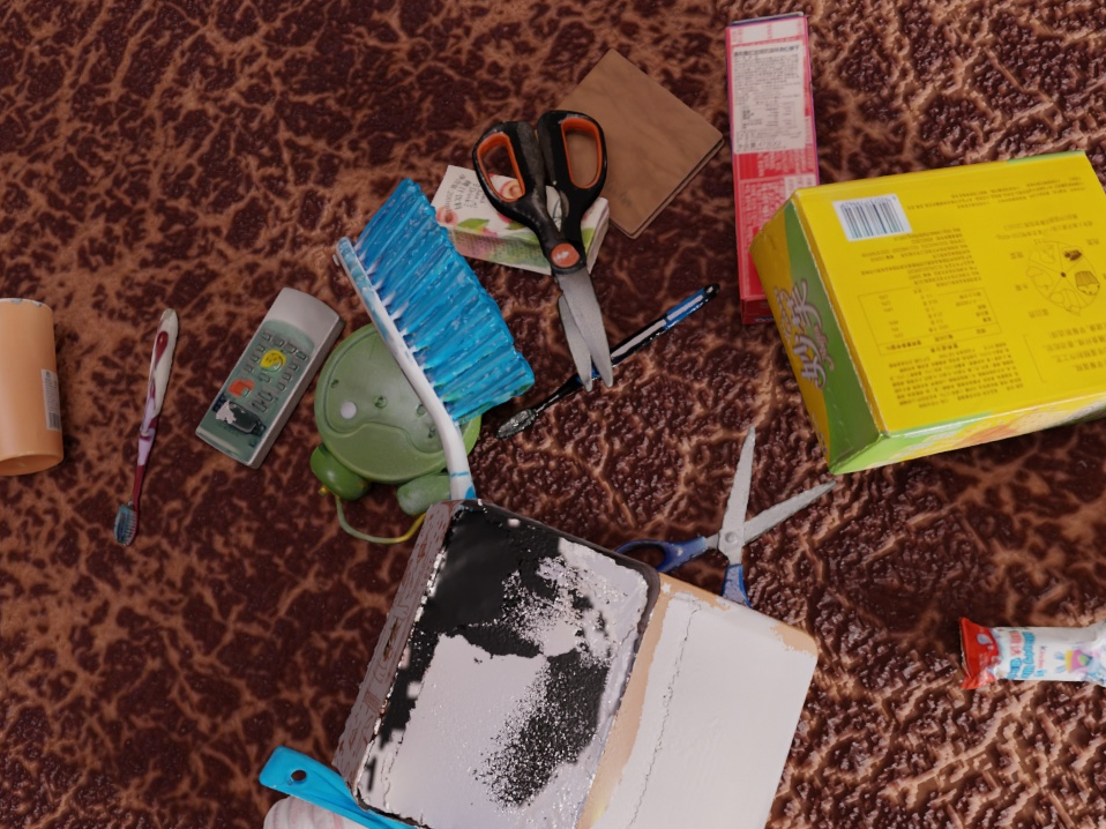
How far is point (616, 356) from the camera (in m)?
0.73
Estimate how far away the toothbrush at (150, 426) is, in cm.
81.1
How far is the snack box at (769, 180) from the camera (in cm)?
72.5
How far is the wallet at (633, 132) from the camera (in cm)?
77.8
